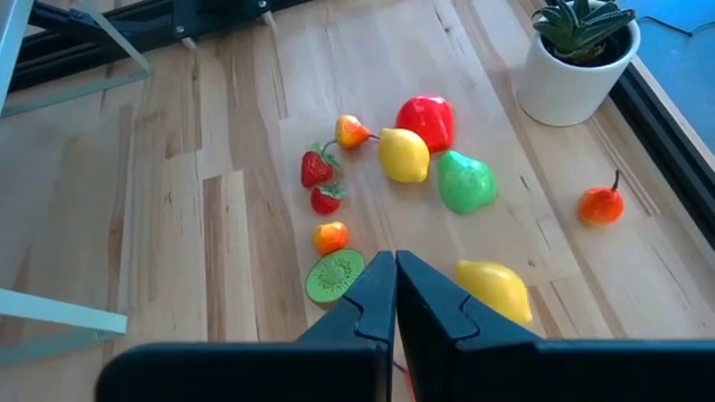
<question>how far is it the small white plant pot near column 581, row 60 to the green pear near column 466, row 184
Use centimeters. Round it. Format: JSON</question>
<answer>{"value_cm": 13}</answer>
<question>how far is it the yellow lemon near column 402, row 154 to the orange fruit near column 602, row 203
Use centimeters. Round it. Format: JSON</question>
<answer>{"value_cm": 16}</answer>
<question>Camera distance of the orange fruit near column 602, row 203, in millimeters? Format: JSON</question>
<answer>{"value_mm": 273}</answer>
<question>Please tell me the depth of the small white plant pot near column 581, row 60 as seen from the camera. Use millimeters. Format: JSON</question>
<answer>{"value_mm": 282}</answer>
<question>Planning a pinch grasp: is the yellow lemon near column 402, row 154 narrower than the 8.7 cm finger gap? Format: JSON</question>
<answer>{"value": true}</answer>
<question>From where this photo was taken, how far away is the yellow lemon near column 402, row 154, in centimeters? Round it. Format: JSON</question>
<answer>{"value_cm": 31}</answer>
